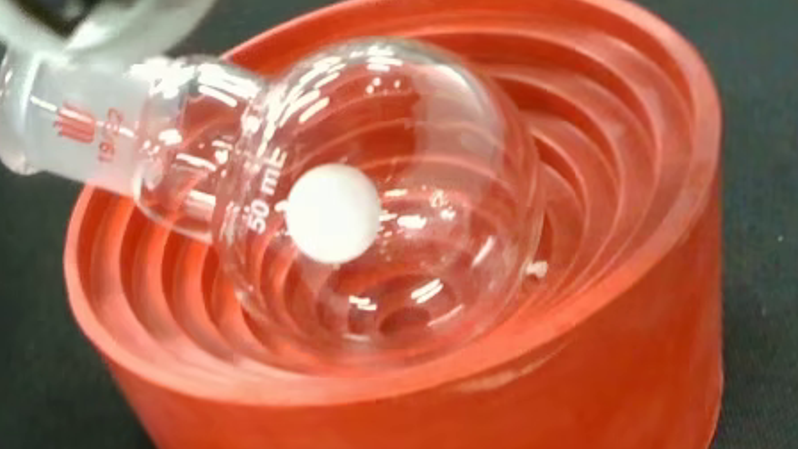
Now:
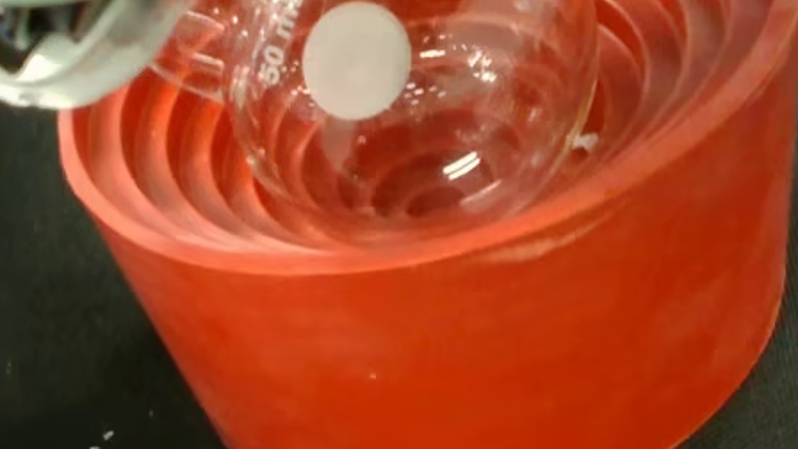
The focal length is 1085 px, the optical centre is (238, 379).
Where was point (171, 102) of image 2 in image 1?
[163, 241]
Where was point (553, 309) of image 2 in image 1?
[518, 427]
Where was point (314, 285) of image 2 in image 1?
[308, 415]
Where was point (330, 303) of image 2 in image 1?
[322, 430]
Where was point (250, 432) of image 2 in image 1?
out of view
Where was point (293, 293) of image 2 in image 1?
[288, 421]
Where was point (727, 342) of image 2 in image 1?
[674, 446]
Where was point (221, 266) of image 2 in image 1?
[224, 399]
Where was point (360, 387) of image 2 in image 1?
out of view
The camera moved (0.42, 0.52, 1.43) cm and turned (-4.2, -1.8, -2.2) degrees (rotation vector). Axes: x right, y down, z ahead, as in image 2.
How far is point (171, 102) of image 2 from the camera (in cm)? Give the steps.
In image 1: (163, 241)
Lens distortion: small
Corrected for the turn = (163, 241) rotated by (4.2, 1.8, 2.2) degrees = (203, 157)
Parallax in y = 157 − 102 = 55 px
Pixels from centre = 157 − 379 = -222 px
Depth = (focal length × move down − pixels from centre × move ahead) ÷ parallax = (1085 × 0.52 − (-222) × 1.43) ÷ 55 = (564.2 − (-317.46)) ÷ 55 = 881.66 ÷ 55 = 16.0 cm
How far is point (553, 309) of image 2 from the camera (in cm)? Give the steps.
In image 1: (518, 427)
Lens distortion: small
Corrected for the turn = (518, 427) rotated by (4.2, 1.8, 2.2) degrees = (554, 359)
Parallax in y = 359 − 309 = 50 px
Pixels from centre = 359 − 379 = -20 px
Depth = (focal length × move down − pixels from centre × move ahead) ÷ parallax = (1085 × 0.52 − (-20) × 1.43) ÷ 50 = (564.2 − (-28.6)) ÷ 50 = 592.8 ÷ 50 = 11.9 cm
